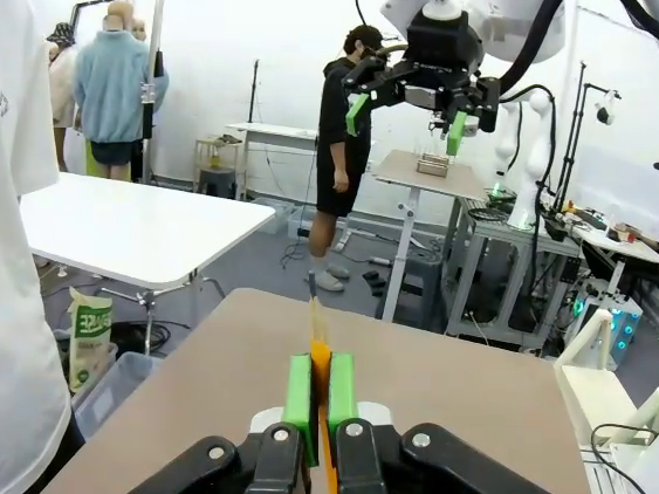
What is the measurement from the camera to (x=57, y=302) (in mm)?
2014

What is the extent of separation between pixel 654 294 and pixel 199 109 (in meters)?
4.608

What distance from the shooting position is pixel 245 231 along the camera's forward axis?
1053 mm

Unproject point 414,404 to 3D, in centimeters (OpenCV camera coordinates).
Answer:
(11.8, 21.4, 54.4)

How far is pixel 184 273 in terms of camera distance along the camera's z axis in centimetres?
79.2

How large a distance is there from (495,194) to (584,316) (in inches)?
36.68

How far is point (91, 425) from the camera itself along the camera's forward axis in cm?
130.3

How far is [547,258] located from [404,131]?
5.565 feet

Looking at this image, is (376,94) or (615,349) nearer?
(376,94)

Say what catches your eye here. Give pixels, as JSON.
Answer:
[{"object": "orange pencil", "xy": [318, 335]}]

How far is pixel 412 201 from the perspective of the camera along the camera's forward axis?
2090mm

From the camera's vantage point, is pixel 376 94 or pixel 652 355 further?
pixel 652 355

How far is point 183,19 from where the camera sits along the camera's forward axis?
3509 mm

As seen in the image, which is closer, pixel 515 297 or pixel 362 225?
pixel 515 297

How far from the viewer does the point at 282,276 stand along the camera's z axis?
9.181 feet

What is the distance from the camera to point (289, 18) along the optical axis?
3.344 metres

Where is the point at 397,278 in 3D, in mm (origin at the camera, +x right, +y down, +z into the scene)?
(360, 163, 2221)

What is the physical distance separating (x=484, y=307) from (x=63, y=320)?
2270 millimetres
